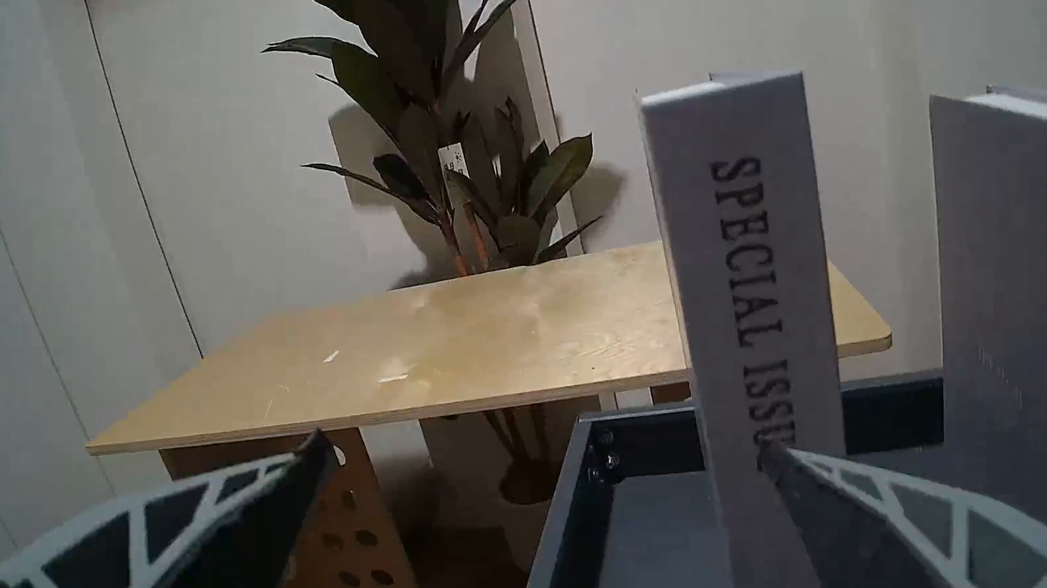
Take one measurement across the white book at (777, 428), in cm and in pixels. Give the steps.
Actual size ≈ 4.1 cm
Edges: (701, 440), (842, 418)
Size in the image = sqrt((842 - 701)^2 + (440 - 418)^2) = 143 px
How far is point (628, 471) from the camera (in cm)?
45.9
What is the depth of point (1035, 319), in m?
0.219
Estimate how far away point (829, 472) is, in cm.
10.2
